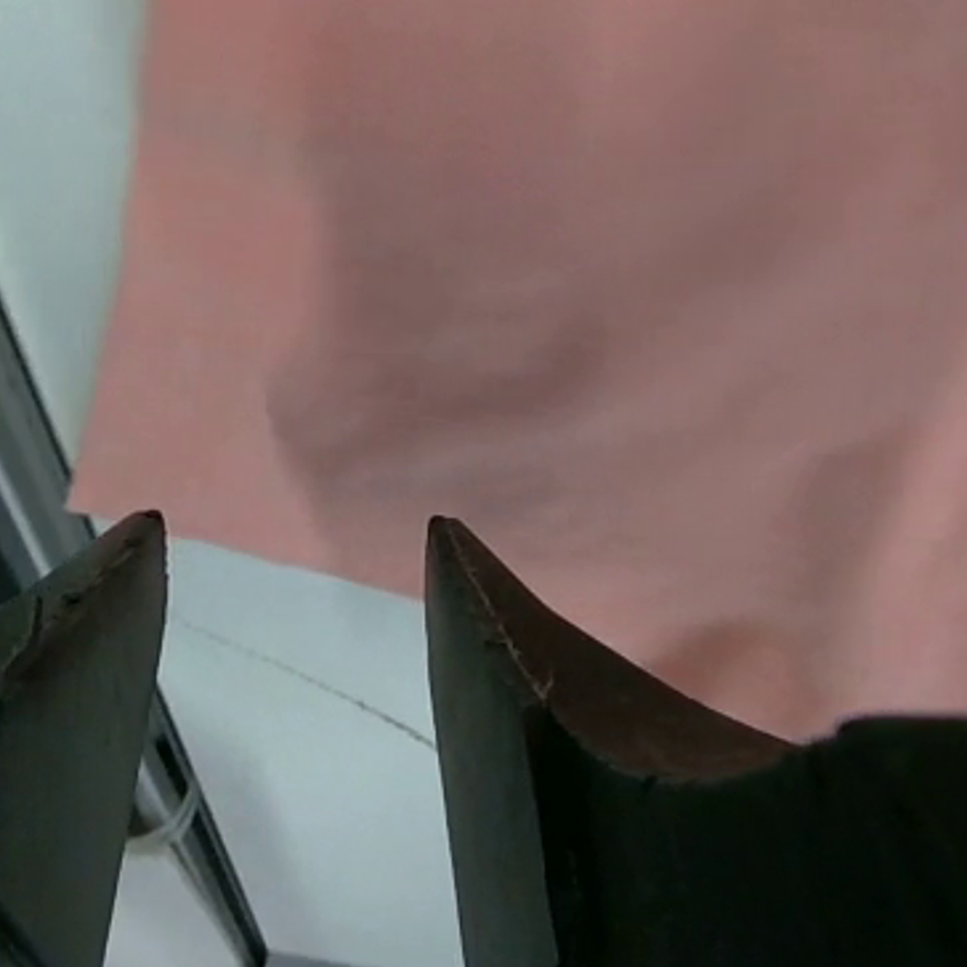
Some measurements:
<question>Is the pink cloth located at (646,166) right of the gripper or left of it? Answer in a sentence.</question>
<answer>I'm going with right.</answer>
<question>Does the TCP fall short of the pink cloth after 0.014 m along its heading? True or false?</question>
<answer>true</answer>
